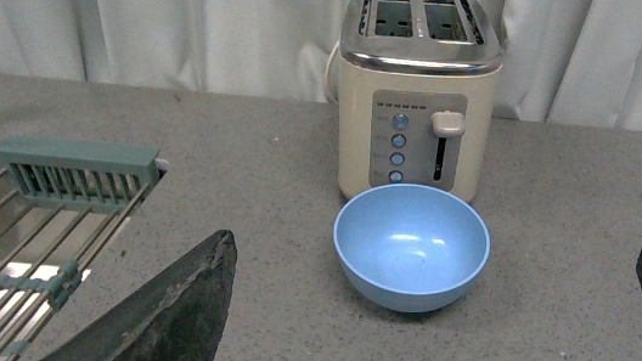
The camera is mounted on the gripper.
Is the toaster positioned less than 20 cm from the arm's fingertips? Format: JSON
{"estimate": false}
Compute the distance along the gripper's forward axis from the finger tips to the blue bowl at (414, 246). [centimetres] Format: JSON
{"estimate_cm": 29.2}
